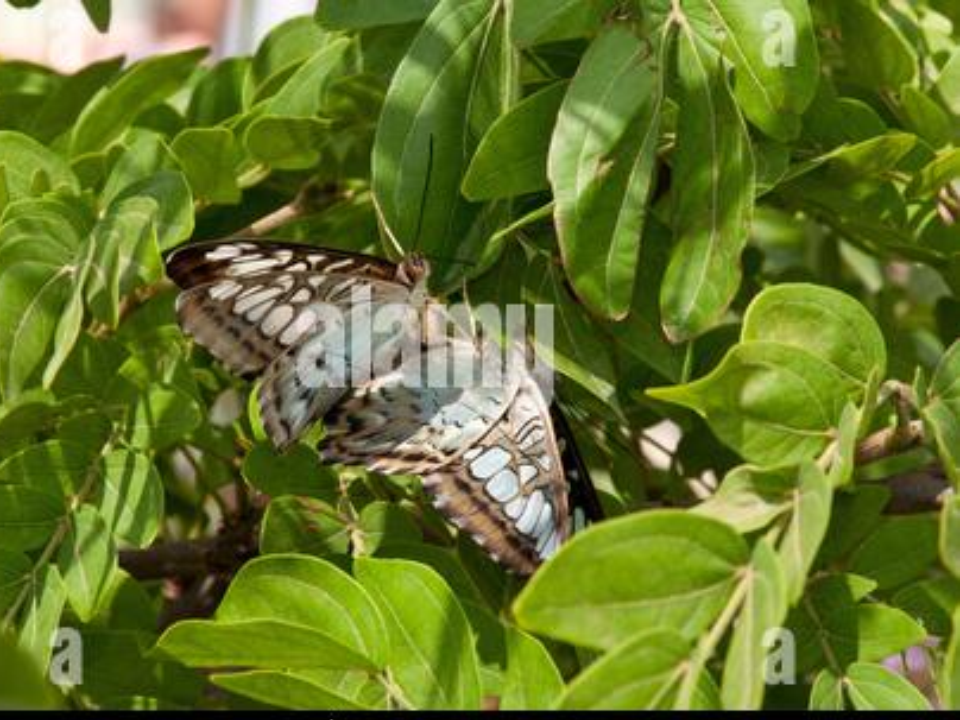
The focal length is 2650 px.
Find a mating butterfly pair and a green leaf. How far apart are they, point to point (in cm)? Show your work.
Mating butterfly pair: at (390, 402), depth ≈ 45.4 cm
Green leaf: at (706, 196), depth ≈ 43.2 cm
Offset in the image plane ≈ 6.2 cm
Depth offset = 45.4 − 43.2 = 2.2 cm
Straight-line distance = √(offset in the image plane² + depth offset²) = √(6.2² + 2.2²) = 6.6 cm
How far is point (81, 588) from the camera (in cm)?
43.9
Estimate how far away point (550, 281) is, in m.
0.45
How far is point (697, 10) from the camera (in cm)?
43.6
